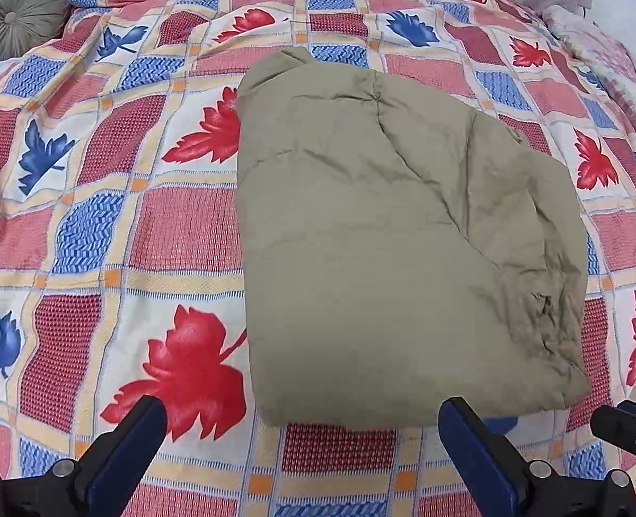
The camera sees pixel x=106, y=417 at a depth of 8.8 inches.
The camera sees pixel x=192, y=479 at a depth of 8.4 inches.
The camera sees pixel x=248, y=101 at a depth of 11.4 inches.
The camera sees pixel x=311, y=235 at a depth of 8.2 inches.
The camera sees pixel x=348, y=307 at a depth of 7.4 inches.
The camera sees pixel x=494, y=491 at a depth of 2.2 inches.
